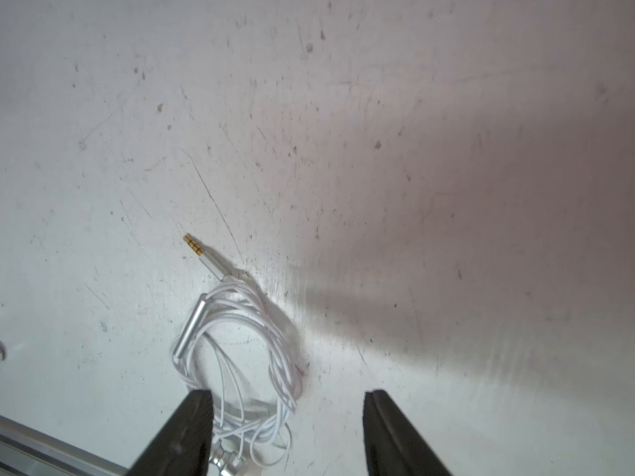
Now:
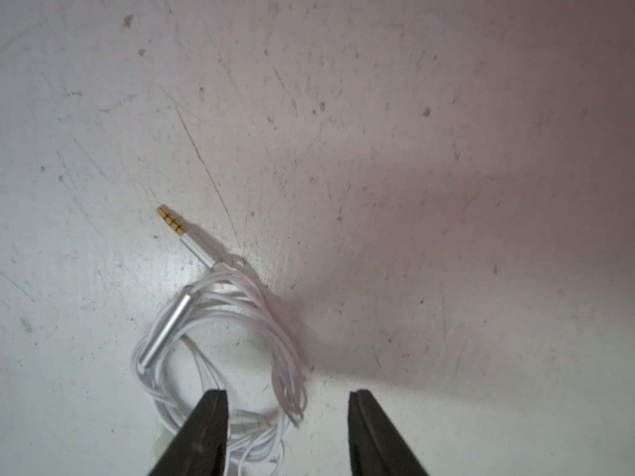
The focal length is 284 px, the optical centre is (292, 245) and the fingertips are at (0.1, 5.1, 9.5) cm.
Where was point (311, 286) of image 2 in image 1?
[300, 293]
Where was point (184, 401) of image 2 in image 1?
[211, 389]
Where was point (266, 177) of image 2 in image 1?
[258, 207]
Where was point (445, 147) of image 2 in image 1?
[397, 172]
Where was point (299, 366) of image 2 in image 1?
[294, 361]
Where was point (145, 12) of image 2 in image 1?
[170, 100]
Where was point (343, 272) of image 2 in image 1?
[325, 280]
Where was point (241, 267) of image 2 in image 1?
[245, 279]
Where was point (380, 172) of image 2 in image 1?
[346, 196]
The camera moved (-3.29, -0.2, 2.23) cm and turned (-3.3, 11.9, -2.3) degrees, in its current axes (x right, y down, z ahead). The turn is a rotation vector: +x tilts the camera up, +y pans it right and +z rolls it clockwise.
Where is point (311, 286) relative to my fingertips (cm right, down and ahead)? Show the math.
In image 1: (300, 293)
Lens distortion: small
Corrected for the turn = (300, 293) rotated by (3.3, -11.9, 2.3) degrees = (239, 276)
Disparity in x = 239 − 311 = -72 px
Pixels from centre = 239 − 292 = -53 px
Depth = (focal length × move right − pixels from centre × move ahead) ÷ disparity = (284 × (-3.29) − (-53) × 2.23) ÷ (-72) = (-934.36 − (-118.19)) ÷ (-72) = -816.17 ÷ (-72) = 11.3 cm
Right of the camera = (x − centre x) × depth ÷ focal length = (311 − 292) × 11.3 ÷ 284 = 0.8 cm
Down from the camera = (y − centre y) × depth ÷ focal length = (286 − 245) × 11.3 ÷ 284 = 1.6 cm
Offset = (right, down, depth) − fingertips = (0.8, 1.6, 11.3) − (0.1, 5.1, 9.5) = (0.7, -3.5, 1.8) cm
If I closed now, would that point be between the fingertips? no
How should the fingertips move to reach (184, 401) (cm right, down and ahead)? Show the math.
In image 1: (211, 389)
Lens distortion: small
Corrected for the turn = (211, 389) rotated by (3.3, -11.9, 2.3) degrees = (140, 376)
Disparity in x = 140 − 184 = -44 px
Pixels from centre = 140 − 292 = -152 px
Depth = (focal length × move right − pixels from centre × move ahead) ÷ disparity = (284 × (-3.29) − (-152) × 2.23) ÷ (-44) = (-934.36 − (-338.96)) ÷ (-44) = -595.4 ÷ (-44) = 13.5 cm
Right of the camera ≈ -5.1 cm
Down from the camera ≈ 6.9 cm
Offset = (right, down, depth) − fingertips = (-5.1, 6.9, 13.5) − (0.1, 5.1, 9.5) = (-5.2, 1.8, 4.0) cm
If I closed now, would that point be between the fingertips? no
